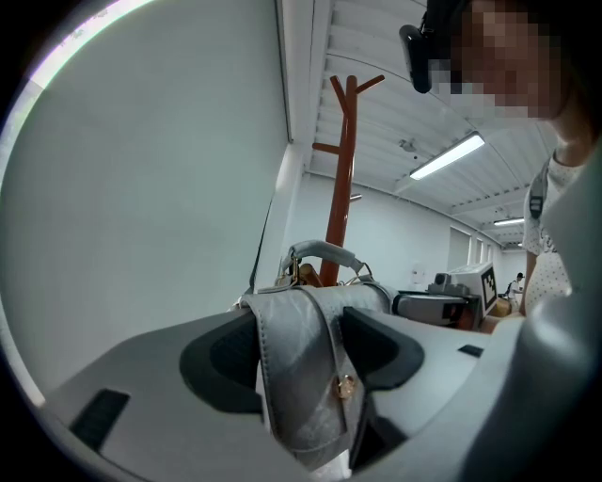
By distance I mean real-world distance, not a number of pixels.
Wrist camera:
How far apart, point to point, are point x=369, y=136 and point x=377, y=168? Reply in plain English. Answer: Approximately 0.85 meters.
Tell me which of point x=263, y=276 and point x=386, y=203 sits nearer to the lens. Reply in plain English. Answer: Point x=263, y=276, by the look of it.
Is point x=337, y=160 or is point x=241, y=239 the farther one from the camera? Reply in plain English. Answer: Probably point x=337, y=160.
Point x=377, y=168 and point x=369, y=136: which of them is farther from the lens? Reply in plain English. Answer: Point x=377, y=168.
